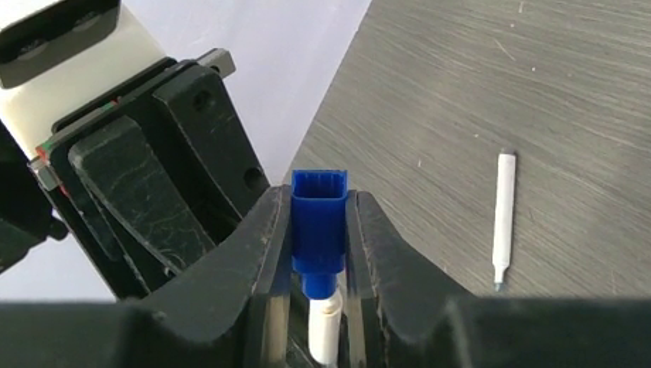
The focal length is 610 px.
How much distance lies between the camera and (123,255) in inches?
8.48

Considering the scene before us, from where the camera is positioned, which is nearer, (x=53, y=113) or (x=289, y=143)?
(x=53, y=113)

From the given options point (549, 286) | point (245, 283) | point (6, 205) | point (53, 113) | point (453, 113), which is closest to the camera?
point (245, 283)

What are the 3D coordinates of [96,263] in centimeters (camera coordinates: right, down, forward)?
(-8.1, 2.8, 22.1)

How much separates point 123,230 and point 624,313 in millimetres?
191

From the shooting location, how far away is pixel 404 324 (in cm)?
4.0

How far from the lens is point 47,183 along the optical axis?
0.198m

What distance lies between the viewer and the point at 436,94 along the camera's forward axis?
0.580 metres

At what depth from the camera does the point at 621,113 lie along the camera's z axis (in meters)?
0.413

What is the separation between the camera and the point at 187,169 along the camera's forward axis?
210mm

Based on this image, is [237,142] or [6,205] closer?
[237,142]

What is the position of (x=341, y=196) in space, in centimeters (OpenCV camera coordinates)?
(0.4, 0.2, 14.0)

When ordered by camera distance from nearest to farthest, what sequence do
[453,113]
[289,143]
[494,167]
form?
[494,167] < [453,113] < [289,143]

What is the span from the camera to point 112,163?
0.625ft

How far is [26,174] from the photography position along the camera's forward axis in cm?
29.3

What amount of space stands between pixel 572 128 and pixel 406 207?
0.175 meters

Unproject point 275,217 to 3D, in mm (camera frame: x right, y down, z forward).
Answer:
(-10, 6, 120)

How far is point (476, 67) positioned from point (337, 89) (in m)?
0.224

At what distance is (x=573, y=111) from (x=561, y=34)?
0.228ft

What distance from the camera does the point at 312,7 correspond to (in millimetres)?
754

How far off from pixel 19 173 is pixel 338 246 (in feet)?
0.702

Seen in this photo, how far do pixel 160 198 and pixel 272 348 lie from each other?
4.71 inches

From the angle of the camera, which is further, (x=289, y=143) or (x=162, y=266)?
(x=289, y=143)
